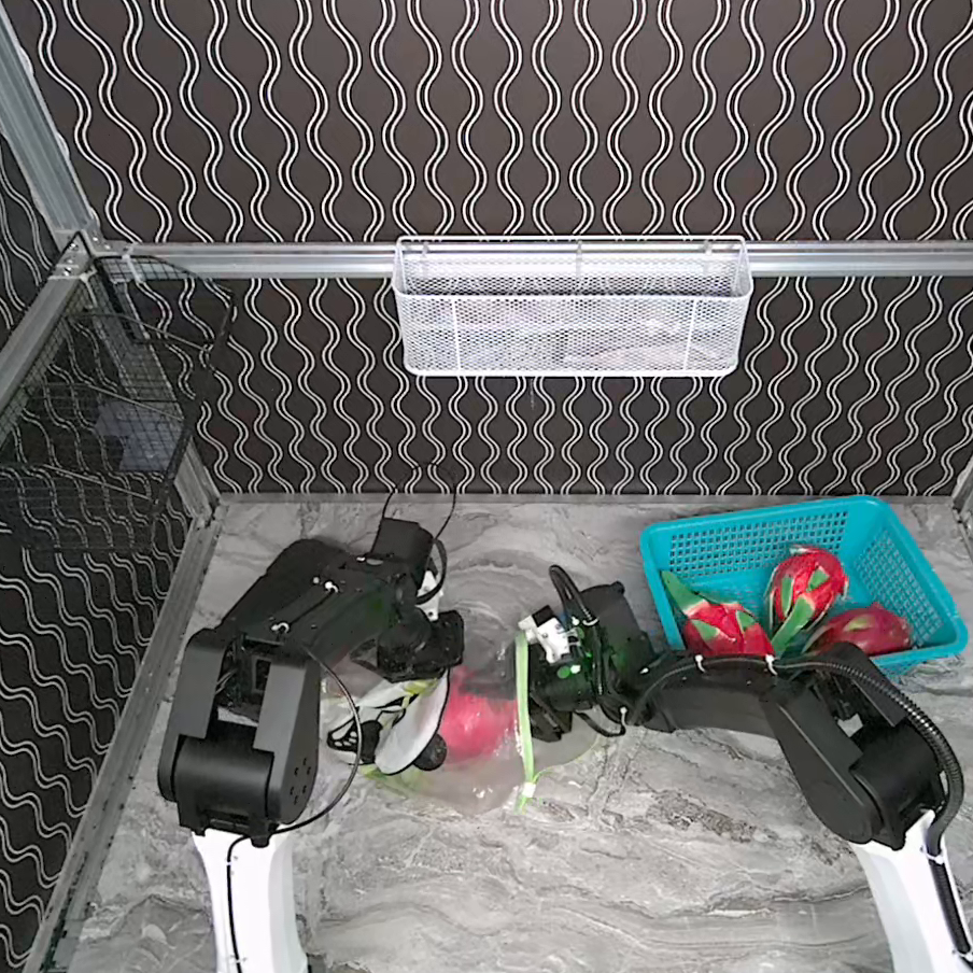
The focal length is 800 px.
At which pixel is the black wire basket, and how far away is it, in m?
(102, 416), 0.927 m
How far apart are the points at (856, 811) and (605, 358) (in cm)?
57.0
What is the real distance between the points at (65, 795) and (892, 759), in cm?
89.1
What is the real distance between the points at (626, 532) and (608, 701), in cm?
44.3
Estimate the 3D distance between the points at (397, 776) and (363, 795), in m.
0.06
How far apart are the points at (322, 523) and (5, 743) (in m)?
0.51
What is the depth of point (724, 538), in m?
1.09
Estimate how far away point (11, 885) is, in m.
0.83
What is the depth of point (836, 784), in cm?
56.9
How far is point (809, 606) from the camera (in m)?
1.02
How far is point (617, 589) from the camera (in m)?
0.88
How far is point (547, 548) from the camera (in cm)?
117.8
